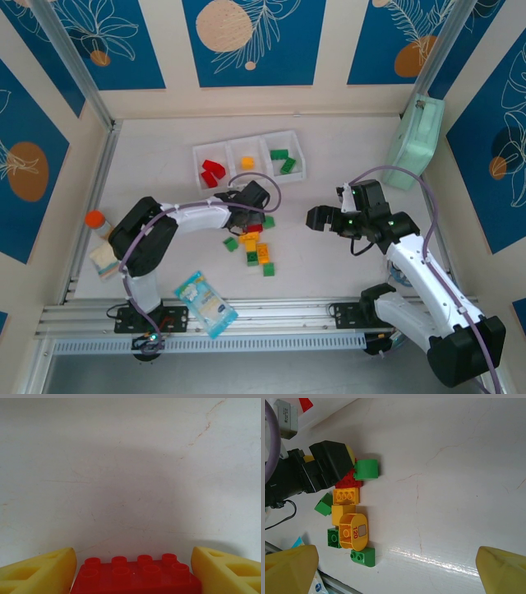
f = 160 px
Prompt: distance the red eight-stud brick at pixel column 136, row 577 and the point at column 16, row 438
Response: 11 centimeters

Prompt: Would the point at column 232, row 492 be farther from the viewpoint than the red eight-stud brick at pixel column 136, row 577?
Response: yes

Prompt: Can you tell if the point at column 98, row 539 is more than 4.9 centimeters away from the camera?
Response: yes

